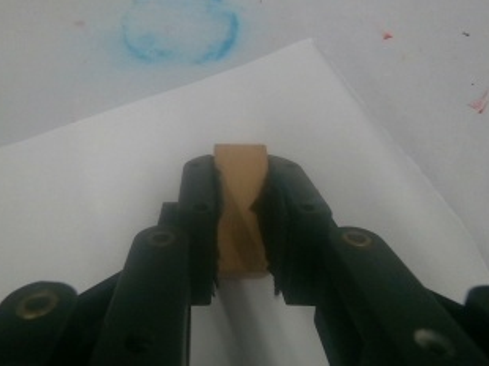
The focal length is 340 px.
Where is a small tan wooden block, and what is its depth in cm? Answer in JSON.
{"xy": [240, 213], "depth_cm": 9.0}
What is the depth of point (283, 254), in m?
0.077
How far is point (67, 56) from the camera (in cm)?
13.8
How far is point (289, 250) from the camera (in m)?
0.075
